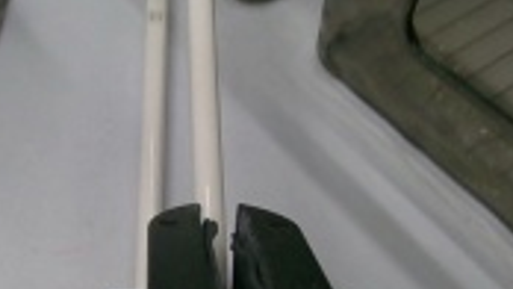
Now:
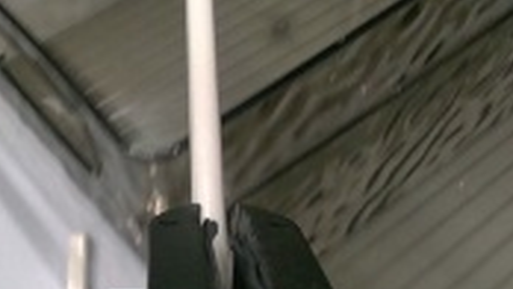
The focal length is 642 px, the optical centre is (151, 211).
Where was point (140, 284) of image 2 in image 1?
[223, 7]
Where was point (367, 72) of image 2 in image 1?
out of view
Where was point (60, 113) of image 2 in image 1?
out of view
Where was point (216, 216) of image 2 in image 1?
on the gripper
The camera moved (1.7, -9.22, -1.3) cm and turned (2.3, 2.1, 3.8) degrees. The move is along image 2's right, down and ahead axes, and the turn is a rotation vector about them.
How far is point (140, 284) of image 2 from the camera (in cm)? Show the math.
Match in image 1: (223, 7)
Lens distortion: small
Without the rotation = (223, 7) rotated by (-2.3, -2.1, -3.8) degrees = (186, 32)
Shift in y = 32 - 284 = -252 px
Pixels from centre = 32 - 211 = -179 px
Depth = (focal length * move down - pixels from centre * move ahead) / shift = (642 * (-9.22) - (-179) * (-1.3)) / (-252) = (-5919.24 - 232.7) / (-252) = -6151.94 / (-252) = 24.4 cm
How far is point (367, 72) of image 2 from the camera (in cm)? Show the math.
Match in image 1: out of view, so can't triangulate
Depth by eye ~ 22.2 cm
